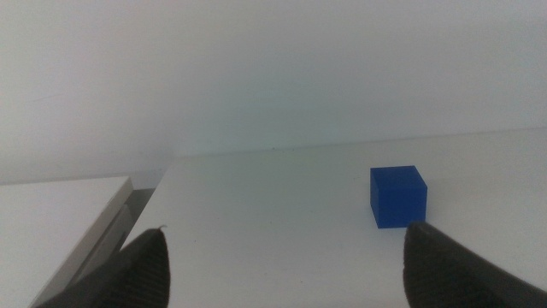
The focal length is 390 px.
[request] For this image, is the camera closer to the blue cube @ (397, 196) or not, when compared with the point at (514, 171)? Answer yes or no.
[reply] Yes
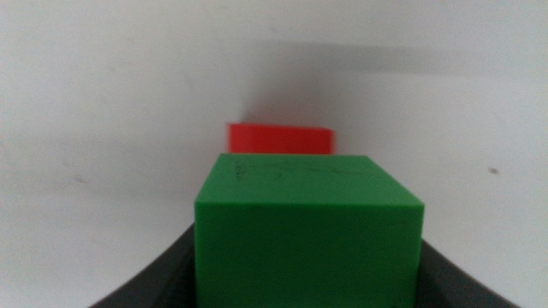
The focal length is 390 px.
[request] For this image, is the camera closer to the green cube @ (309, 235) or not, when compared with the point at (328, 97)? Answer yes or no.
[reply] Yes
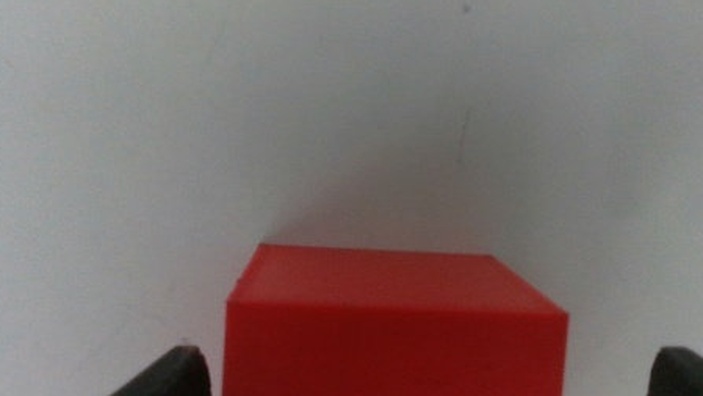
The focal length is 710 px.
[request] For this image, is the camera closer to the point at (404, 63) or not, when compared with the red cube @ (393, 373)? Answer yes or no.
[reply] No
